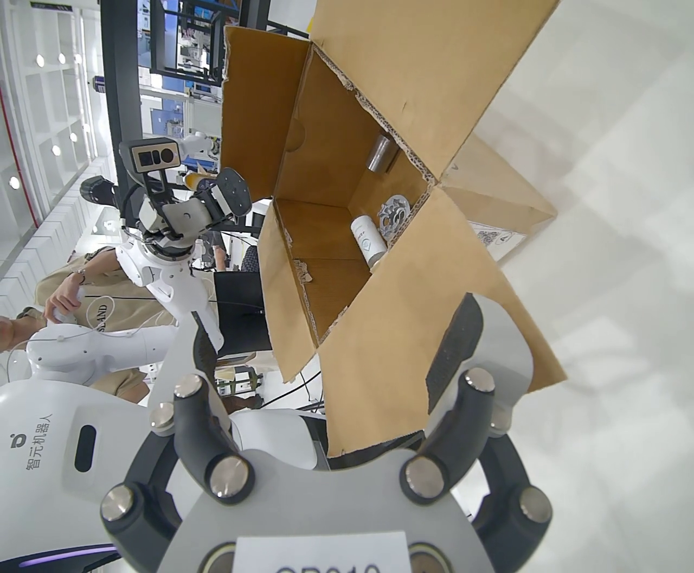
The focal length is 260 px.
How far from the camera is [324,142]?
0.384 meters

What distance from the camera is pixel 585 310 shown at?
213mm

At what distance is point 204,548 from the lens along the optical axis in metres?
0.046

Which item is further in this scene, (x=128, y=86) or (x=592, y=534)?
(x=128, y=86)

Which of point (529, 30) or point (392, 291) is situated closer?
point (529, 30)

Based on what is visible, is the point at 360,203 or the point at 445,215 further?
the point at 360,203

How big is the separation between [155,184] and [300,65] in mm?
239

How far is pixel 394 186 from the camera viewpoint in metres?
0.390

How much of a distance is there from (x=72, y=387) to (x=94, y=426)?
8.0 cm

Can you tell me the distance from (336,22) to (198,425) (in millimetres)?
343

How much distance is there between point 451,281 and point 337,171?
349 mm

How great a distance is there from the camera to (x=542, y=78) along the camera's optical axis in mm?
223

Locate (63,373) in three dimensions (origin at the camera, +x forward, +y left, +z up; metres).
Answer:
(0.458, 0.504, -0.153)

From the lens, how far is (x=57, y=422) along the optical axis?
1.112 feet

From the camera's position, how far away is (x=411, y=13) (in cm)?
15.4

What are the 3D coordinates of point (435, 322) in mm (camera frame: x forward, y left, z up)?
(146, -55, -19)

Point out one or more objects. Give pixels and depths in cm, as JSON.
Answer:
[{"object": "short metal cylinder", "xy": [383, 153], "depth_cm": 37.6}]

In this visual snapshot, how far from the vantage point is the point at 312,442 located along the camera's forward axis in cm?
61.4
